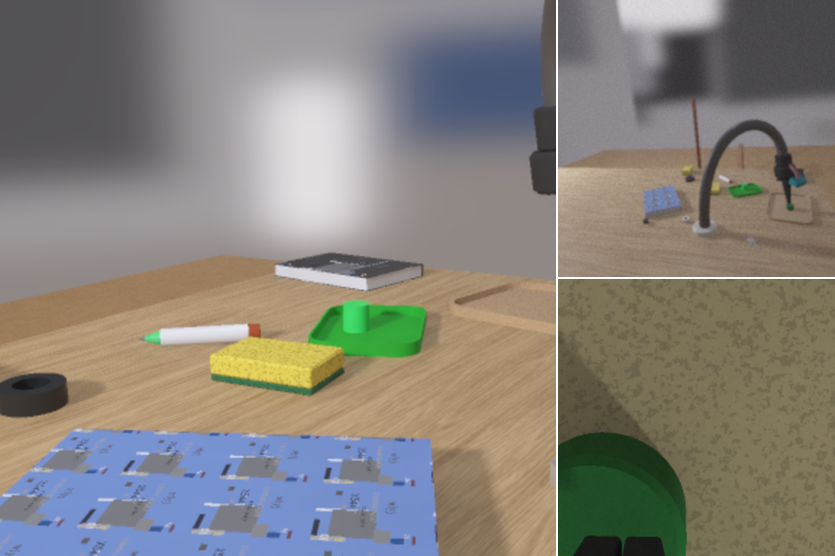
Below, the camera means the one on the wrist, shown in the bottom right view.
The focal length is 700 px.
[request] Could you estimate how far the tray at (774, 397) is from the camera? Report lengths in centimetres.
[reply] Around 13.1cm.
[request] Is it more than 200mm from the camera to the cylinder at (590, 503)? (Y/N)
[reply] N
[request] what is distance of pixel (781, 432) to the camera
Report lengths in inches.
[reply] It's 5.2in away.
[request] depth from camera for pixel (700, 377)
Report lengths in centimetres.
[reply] Pixel (700, 377) sits about 13.0cm away.
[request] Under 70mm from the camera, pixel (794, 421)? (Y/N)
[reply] N
